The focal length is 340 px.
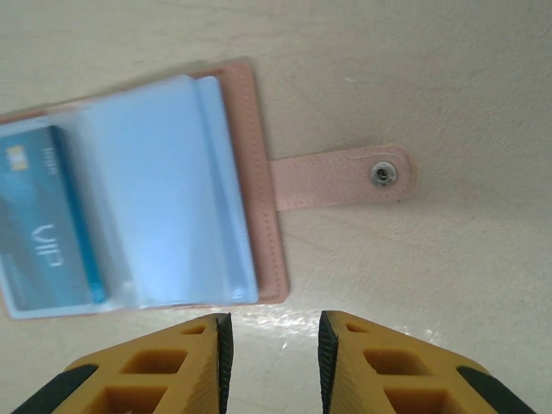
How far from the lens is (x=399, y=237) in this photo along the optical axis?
5.53 inches

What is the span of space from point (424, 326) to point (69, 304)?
170 millimetres

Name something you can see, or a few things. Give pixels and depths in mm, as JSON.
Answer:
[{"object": "pink card holder", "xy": [259, 216], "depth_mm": 150}, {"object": "blue card", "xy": [43, 224], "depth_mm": 164}]

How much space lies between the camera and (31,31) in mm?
157

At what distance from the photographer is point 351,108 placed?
135 millimetres

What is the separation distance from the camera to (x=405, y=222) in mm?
139

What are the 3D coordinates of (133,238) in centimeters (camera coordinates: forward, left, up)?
(16.0, 6.7, -1.6)

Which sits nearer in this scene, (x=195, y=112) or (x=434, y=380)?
(x=434, y=380)

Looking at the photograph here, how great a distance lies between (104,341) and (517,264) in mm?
199

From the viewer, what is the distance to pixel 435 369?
0.062 m

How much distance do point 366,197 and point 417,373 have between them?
0.273ft

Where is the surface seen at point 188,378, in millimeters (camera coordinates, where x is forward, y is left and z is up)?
(60, 15, -31)

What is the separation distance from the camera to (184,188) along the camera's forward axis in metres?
0.151

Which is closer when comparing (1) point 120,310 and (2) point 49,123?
(2) point 49,123

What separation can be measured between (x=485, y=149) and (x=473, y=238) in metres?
0.035

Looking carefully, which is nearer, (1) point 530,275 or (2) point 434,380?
(2) point 434,380

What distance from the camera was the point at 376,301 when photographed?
147mm

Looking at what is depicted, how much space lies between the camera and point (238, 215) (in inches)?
5.81
